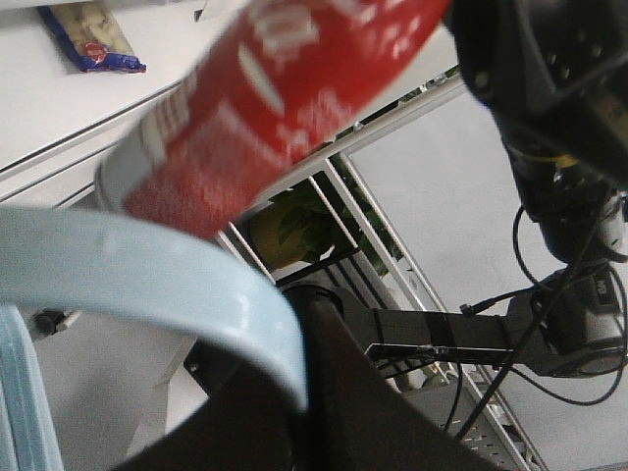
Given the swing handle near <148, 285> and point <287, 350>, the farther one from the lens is point <287, 350>.
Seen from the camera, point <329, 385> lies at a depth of 8.1 cm.
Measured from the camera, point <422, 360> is 55.5 cm away.
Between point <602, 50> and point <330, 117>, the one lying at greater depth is point <602, 50>.
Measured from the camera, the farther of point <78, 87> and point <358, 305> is point <78, 87>.
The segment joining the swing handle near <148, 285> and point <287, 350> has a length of 3.3 cm.
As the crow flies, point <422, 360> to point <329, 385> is 51.1 cm.
